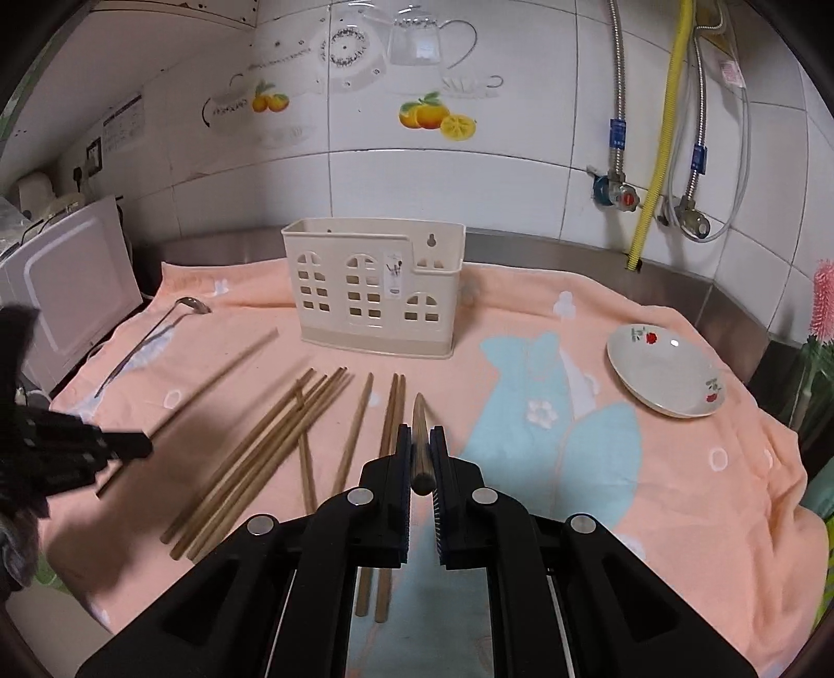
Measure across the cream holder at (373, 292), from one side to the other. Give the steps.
Real size ≈ 15.5 cm
Opposite edges: (366, 351), (375, 218)
Size in pixels = √((375 − 366)² + (351 − 218)²) = 133 px
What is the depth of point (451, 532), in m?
0.07
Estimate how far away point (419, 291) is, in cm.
32.1
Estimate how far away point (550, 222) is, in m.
0.39
